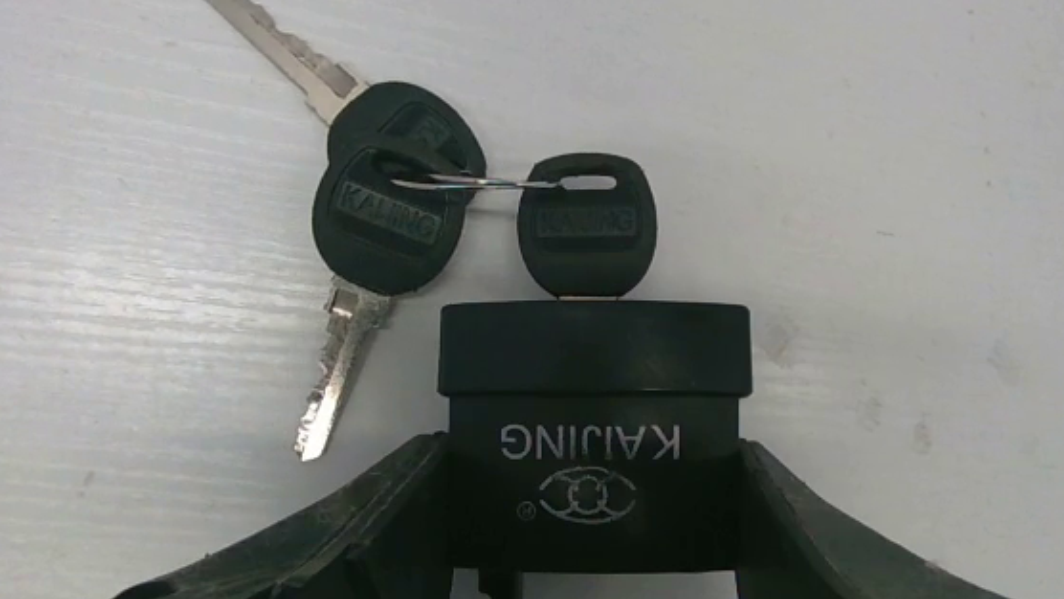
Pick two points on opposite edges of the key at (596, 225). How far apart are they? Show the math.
Real span ≈ 2.6 cm
Edges: (517, 225), (655, 225)
Apparent span = 655 − 517 = 138 px
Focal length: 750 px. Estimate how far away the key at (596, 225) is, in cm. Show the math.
Depth = focal length × real span ÷ apparent span = 750 × 2.6 ÷ 138 = 14.1 cm
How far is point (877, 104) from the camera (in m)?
0.181
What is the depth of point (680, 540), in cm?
12.9
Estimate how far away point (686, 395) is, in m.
0.129
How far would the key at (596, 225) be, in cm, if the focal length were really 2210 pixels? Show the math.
Depth = focal length × real span ÷ apparent span = 2210 × 2.6 ÷ 138 = 41.6 cm
